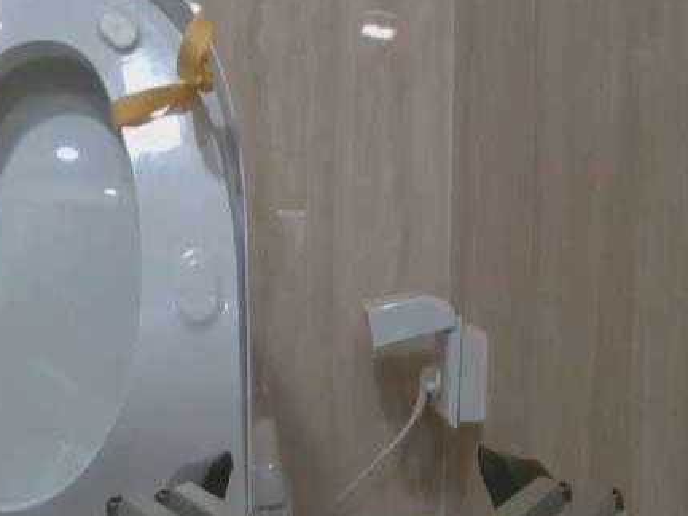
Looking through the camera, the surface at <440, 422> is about 74.9 centimeters away.
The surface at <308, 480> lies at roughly 72.7 centimeters from the camera.
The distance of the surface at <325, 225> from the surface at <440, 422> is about 27.7 centimeters.
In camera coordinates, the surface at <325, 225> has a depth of 76.6 centimeters.
